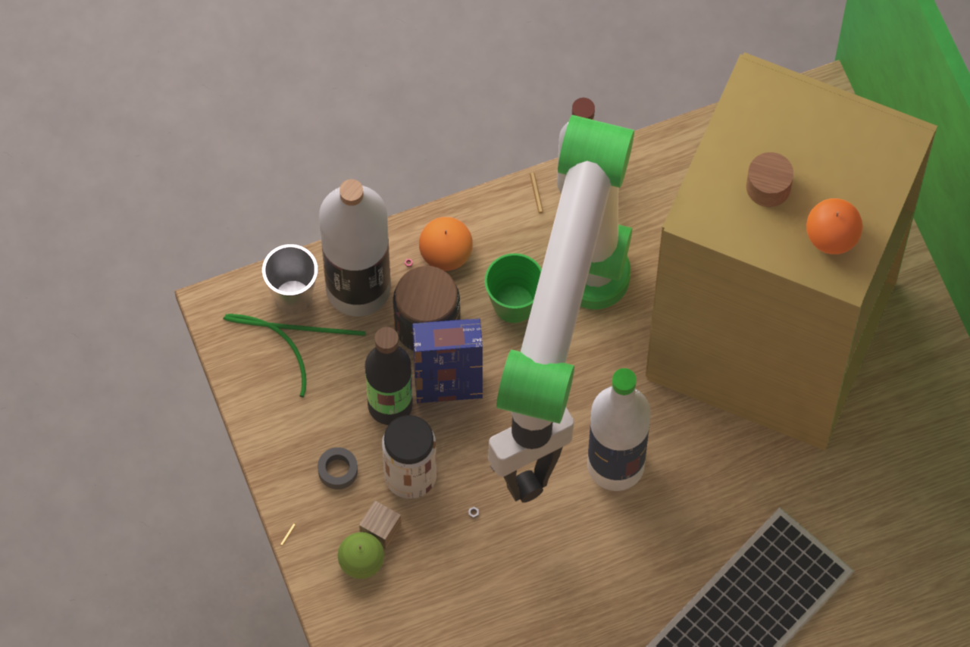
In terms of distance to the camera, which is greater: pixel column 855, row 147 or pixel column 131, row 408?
Farther: pixel column 131, row 408

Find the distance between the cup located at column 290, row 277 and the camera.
5.1 m.

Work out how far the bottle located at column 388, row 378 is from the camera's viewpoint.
Its depth is about 4.9 m.

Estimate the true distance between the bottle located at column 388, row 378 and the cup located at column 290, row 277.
Roughly 0.3 m.

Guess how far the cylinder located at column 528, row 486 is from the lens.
4.8 m, roughly.

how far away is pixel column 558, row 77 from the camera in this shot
The camera is 6.1 m from pixel column 558, row 77.

